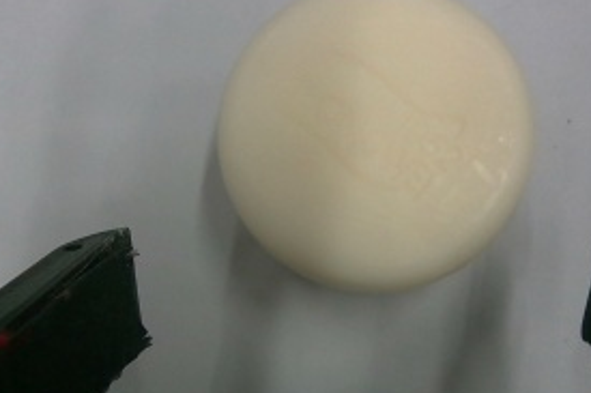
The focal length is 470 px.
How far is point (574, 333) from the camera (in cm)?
12.4
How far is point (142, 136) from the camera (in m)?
0.134
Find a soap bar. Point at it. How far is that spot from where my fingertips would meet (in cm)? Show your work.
Where the fingertips would meet: at (360, 260), depth ≈ 11.2 cm
Soap bar: at (377, 132), depth ≈ 9.2 cm
Forward = object depth − fingertip depth = 9.2 − 11.2 = -2.0 cm
Right of the fingertips ≈ 0.1 cm
Down from the fingertips ≈ -2.7 cm
Total distance = √(forward² + right² + down²) = √((-2.0)² + 0.1² + (-2.7)²) = 3.4 cm
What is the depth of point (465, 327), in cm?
12.5
